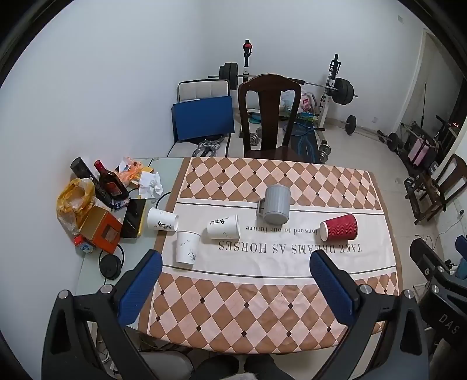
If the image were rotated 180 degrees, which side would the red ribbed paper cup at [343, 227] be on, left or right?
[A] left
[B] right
[A]
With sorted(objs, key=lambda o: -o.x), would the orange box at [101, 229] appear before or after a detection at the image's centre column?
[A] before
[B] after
[B]
